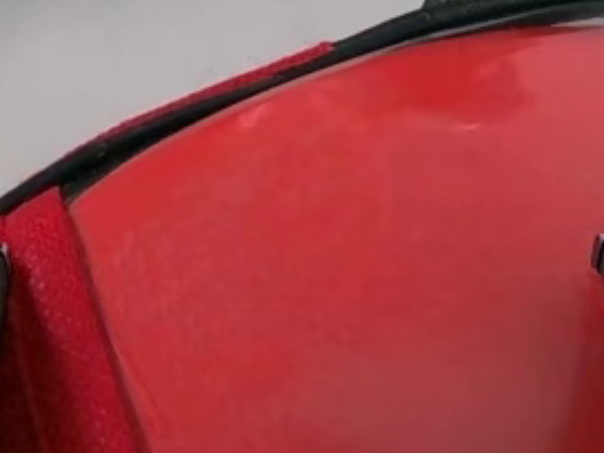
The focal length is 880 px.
(1) What's the range from the camera to the table tennis paddle @ <474, 329>, in meters? Return JSON.
Solution: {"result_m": 0.102}
(2) Estimate the camera's range to pixel <145, 220>. Use meters. Return JSON.
Solution: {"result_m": 0.109}
(3) Depth reading at pixel <196, 240>, in meters? Return JSON.
Solution: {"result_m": 0.107}
(4) I want to know how far pixel <283, 243> is from the camera. Use meters. Return JSON.
Solution: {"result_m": 0.107}
(5) Need depth of pixel <418, 23> from the camera. Use meters. Return JSON.
Solution: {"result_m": 0.146}
(6) Camera-to-pixel <165, 258> range, in meters? Return JSON.
Solution: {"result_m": 0.105}
(7) Depth reading at pixel <3, 207>, in meters? Return JSON.
Solution: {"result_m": 0.115}
